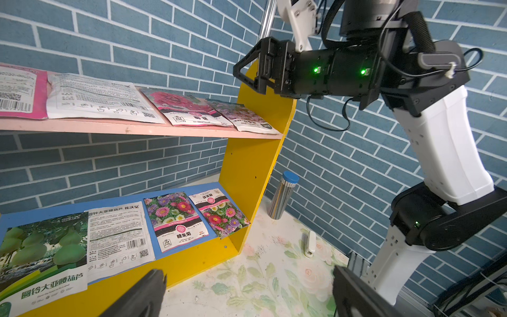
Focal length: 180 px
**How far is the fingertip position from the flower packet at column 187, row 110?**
Around 29.2 cm to the flower packet at column 187, row 110.

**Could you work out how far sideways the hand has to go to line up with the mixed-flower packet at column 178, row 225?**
Close to 17.2 cm left.

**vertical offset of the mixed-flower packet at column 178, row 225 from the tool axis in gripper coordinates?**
It's 22.6 cm down.

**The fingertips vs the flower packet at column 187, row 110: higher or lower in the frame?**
The fingertips are lower in the frame.

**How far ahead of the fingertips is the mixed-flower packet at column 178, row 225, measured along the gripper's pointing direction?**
Still 27.4 cm.

